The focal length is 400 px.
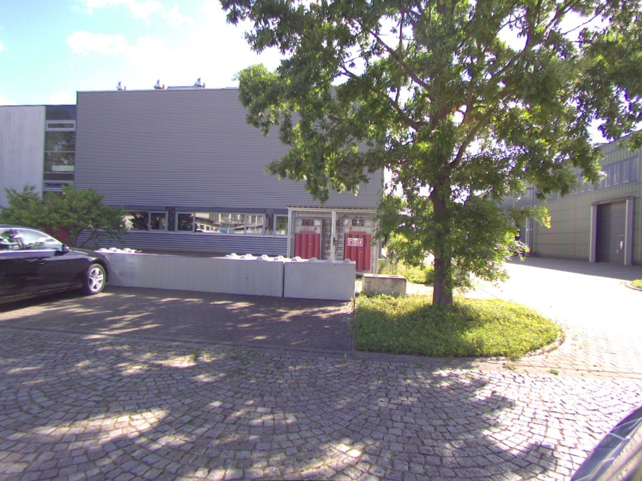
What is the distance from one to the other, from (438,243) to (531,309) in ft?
7.14

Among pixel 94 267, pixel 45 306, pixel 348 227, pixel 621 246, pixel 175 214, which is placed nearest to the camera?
pixel 45 306

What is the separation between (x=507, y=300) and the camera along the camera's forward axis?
9140 mm

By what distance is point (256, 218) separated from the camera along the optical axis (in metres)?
24.9

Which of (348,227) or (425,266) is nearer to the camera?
(425,266)

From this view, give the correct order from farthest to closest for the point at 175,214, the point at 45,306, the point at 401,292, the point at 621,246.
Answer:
the point at 621,246 → the point at 175,214 → the point at 401,292 → the point at 45,306

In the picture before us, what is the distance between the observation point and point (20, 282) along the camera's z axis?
20.8 ft

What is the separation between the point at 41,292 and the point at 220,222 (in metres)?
16.2

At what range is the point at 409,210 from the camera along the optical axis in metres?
7.71

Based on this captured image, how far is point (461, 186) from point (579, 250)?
39186 millimetres

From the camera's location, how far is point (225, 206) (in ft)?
67.3

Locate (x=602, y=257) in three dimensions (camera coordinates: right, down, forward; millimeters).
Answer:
(24954, 1392, 36794)

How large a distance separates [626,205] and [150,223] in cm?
3726

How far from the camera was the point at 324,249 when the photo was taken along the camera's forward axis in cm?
1462

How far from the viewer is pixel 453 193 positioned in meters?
7.12

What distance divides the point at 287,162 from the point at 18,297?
5.69 m

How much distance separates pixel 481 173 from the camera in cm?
665

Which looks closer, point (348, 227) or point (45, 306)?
point (45, 306)

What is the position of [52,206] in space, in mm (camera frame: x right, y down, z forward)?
(-11084, -1350, 15860)

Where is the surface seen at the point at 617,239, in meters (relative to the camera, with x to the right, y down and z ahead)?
(25.04, -0.06, 35.09)

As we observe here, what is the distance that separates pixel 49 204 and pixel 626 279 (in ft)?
80.6

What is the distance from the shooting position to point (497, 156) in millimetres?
7773
